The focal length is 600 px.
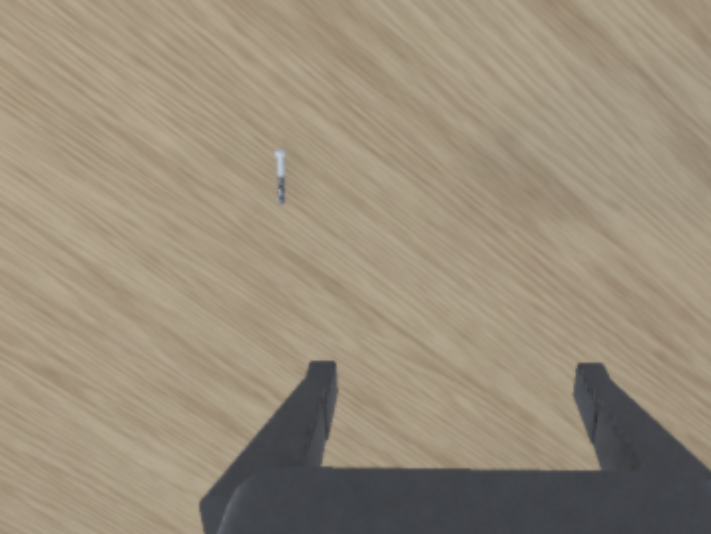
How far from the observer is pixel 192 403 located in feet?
1.334

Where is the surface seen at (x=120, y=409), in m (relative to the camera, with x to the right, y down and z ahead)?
(-0.155, 0.095, 0.413)

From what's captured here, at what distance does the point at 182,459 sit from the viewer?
16.75 inches

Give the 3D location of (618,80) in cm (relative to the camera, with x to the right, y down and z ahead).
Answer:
(14.0, -9.9, 30.5)

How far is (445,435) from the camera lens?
400 millimetres

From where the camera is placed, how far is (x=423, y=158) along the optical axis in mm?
330

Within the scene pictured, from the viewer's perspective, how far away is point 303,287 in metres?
0.367

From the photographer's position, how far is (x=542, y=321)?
36.2 centimetres

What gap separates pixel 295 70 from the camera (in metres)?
0.319

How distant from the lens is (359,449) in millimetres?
410

